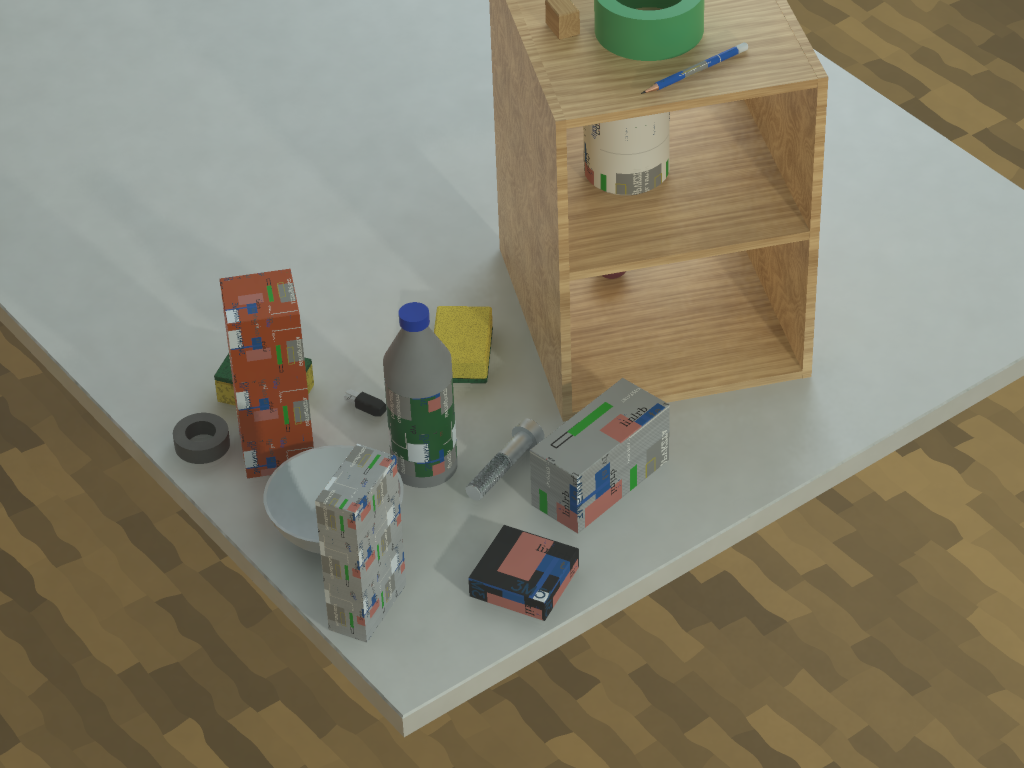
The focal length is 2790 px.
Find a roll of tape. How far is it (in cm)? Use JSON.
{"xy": [204, 448], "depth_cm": 285.5}
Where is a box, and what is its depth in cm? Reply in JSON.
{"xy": [524, 572], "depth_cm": 269.8}
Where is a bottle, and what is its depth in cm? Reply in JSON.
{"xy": [420, 401], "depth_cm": 275.0}
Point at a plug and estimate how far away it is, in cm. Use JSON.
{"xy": [366, 402], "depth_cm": 290.6}
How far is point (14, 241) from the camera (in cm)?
314.6
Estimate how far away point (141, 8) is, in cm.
348.4
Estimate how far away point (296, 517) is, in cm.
279.1
